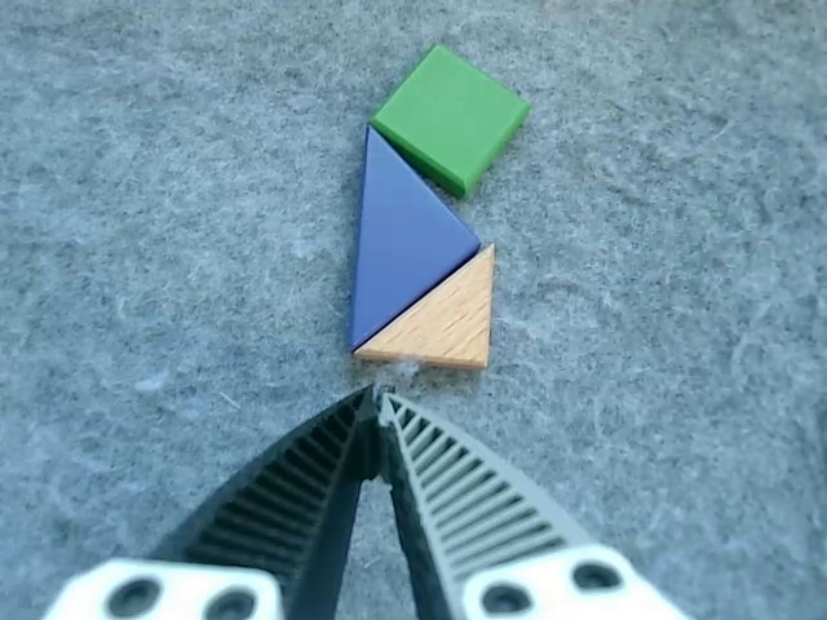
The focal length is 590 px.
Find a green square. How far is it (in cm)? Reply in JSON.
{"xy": [450, 115], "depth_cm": 16.9}
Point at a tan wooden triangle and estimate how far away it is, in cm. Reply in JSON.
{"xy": [447, 324], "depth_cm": 15.4}
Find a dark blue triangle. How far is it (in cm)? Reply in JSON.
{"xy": [399, 246], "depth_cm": 15.9}
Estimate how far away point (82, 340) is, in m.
0.15
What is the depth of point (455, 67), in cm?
17.1
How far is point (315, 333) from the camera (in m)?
0.16
